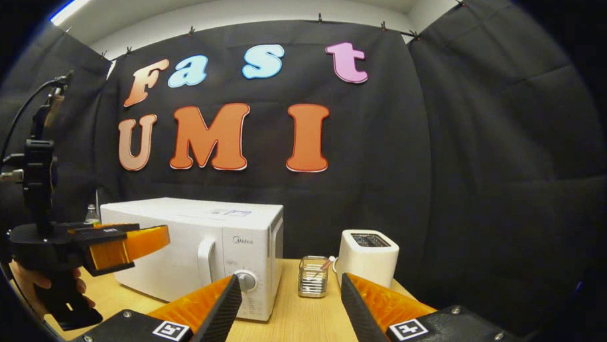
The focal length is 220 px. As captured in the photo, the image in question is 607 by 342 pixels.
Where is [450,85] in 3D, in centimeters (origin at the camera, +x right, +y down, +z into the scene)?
(64.1, -43.0, 67.4)

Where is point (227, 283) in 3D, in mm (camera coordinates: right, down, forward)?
(-53, 90, 123)

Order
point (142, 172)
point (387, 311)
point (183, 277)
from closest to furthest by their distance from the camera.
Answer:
point (387, 311) → point (183, 277) → point (142, 172)

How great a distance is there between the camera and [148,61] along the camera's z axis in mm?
784

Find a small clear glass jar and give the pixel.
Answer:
[312, 275]

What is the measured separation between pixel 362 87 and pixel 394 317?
88.4 cm

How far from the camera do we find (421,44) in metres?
0.799

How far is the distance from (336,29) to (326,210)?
0.977 m

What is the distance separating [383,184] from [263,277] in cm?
60.5

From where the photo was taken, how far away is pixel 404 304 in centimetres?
8.8

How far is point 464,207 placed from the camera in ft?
1.919

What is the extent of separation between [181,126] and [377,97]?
821mm

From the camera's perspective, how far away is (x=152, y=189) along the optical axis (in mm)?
739

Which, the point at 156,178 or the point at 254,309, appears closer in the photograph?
the point at 254,309

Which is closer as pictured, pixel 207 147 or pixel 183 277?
pixel 183 277

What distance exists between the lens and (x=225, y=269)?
30.2 cm

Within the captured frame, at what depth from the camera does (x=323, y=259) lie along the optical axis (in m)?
0.527

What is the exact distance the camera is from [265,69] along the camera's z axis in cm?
78.3
